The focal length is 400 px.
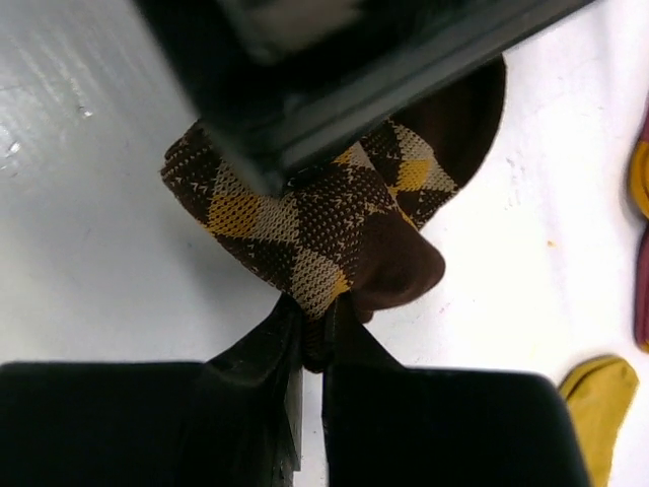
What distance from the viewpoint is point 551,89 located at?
188 mm

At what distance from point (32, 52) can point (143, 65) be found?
0.03 m

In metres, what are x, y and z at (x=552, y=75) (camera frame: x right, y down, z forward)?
(0.103, -0.078, 0.186)

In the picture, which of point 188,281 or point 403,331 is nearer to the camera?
point 188,281

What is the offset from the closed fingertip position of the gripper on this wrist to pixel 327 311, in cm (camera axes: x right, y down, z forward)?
(0.4, 0.1, -3.8)

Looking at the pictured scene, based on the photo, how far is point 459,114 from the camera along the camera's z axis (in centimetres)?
13.9

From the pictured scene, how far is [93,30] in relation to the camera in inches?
4.44

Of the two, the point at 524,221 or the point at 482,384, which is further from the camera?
the point at 524,221

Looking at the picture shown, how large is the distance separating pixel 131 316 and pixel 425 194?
114 millimetres

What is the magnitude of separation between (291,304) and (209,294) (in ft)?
0.17

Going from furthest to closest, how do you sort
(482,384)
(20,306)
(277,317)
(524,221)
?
(524,221) → (20,306) → (277,317) → (482,384)

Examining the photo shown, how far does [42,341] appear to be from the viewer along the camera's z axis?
132mm

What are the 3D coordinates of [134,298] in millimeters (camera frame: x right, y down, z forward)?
(-70, 20, 140)

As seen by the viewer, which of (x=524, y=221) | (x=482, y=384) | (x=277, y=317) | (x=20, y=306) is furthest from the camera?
(x=524, y=221)

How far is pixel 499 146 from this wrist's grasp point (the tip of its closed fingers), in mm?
110

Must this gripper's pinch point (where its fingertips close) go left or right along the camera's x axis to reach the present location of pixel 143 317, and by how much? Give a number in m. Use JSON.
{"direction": "left", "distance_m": 0.063}

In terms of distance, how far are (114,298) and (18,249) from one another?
0.03 meters

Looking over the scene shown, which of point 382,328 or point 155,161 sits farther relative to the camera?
point 382,328

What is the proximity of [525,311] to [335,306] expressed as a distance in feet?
0.54

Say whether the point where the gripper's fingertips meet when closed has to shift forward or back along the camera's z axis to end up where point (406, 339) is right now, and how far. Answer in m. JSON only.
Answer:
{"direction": "forward", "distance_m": 0.049}

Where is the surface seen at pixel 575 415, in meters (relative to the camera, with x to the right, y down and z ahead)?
(0.167, 0.120, 0.272)

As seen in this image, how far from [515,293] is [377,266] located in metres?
0.13

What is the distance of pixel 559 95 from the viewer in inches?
7.54

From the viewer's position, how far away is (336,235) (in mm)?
116

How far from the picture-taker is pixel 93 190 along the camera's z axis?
0.12 meters

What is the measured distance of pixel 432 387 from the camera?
32 millimetres

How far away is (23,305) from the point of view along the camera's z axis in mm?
127
